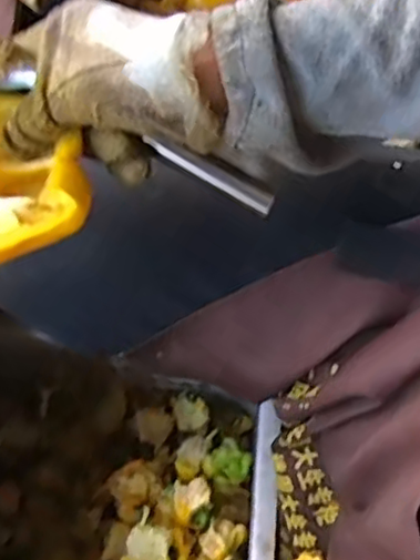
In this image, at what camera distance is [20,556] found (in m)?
0.661

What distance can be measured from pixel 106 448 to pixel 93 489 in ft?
0.132

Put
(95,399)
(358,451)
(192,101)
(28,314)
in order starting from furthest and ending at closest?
(95,399)
(28,314)
(358,451)
(192,101)

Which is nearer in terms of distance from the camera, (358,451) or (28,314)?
(358,451)

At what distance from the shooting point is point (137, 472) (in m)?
0.618

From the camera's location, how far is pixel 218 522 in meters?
0.576

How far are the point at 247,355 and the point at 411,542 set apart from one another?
0.152m

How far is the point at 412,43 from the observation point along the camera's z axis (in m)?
0.324

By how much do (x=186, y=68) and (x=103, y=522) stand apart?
0.442 m

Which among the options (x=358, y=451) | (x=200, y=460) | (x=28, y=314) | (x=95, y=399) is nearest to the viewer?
(x=358, y=451)

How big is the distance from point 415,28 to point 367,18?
0.022 metres

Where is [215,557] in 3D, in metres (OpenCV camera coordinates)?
(0.005, 0.218, 0.565)

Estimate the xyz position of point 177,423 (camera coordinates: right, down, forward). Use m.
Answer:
(-0.031, 0.138, 0.695)

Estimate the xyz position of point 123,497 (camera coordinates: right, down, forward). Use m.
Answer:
(-0.073, 0.184, 0.610)

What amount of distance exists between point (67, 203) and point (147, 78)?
0.232ft

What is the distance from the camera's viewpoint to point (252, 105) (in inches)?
13.05

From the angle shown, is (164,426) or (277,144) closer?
(277,144)

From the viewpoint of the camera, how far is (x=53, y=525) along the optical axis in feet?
2.101

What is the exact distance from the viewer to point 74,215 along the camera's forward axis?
0.348m

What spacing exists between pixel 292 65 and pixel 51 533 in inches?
18.69

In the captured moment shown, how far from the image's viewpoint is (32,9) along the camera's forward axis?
1.872ft

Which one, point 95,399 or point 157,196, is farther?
point 95,399

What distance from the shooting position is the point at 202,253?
42.2cm
